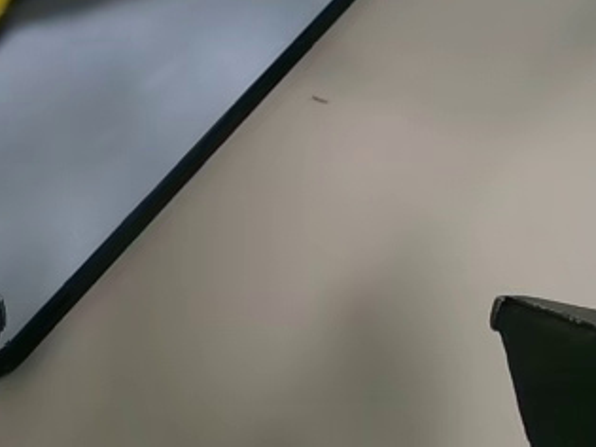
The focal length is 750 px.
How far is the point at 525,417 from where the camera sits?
0.100 metres

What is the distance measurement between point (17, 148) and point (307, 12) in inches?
3.31

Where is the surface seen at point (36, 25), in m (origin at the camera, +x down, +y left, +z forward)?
(-0.040, 0.053, 0.148)

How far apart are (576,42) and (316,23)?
2.51 inches

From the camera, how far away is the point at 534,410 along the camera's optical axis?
0.322 feet

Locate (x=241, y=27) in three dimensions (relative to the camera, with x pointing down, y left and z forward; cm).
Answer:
(-4.7, 1.4, 18.1)

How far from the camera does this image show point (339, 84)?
7.21 inches

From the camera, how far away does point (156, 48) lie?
6.51 inches

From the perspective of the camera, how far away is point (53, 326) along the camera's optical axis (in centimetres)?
14.8

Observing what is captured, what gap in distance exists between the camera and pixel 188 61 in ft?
0.562

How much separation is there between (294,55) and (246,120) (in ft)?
0.078

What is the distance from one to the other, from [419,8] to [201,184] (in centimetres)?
7.7

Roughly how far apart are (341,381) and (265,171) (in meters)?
0.052

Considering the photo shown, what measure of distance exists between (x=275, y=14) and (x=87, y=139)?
0.197 ft

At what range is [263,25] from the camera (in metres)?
0.185

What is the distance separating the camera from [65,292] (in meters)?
0.151

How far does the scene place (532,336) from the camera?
10.0 cm

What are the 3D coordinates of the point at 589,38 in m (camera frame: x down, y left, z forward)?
(-0.046, -0.071, 0.197)
